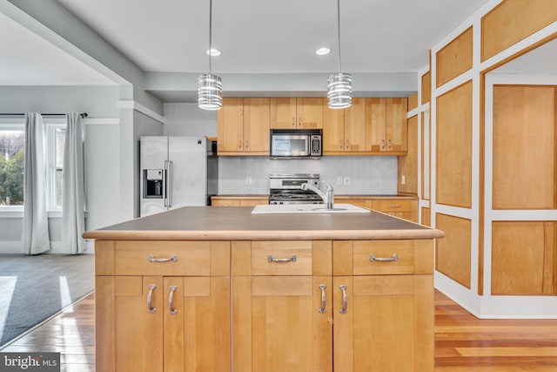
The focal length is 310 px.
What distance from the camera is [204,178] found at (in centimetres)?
395

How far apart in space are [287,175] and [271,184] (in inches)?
10.6

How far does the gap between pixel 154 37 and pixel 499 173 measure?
11.2 feet

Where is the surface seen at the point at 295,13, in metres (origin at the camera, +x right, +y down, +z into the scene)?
(0.15, -1.49, 2.65)

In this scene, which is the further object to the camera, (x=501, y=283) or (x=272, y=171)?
(x=272, y=171)

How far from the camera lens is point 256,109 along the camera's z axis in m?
4.33

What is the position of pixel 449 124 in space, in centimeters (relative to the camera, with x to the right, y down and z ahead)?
(165, -60, 295)

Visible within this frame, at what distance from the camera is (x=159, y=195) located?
153 inches

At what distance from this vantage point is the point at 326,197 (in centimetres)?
221

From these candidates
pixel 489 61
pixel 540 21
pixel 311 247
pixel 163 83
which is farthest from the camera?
pixel 163 83

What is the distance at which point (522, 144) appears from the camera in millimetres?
2535

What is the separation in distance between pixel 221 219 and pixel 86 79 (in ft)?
12.9

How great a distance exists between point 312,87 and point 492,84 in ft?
6.82

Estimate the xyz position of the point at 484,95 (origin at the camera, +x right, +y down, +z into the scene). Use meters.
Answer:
(1.68, -0.74, 2.49)

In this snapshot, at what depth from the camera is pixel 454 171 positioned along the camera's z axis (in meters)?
2.86

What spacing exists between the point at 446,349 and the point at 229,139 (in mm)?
3412

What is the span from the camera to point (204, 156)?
3.96 meters

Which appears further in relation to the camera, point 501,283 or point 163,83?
point 163,83

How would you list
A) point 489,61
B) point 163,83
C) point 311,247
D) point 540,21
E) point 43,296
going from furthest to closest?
point 163,83 → point 43,296 → point 489,61 → point 540,21 → point 311,247

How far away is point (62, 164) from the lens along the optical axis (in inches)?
189

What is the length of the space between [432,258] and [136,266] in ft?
4.34

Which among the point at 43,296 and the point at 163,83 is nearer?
the point at 43,296

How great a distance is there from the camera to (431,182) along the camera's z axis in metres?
3.30
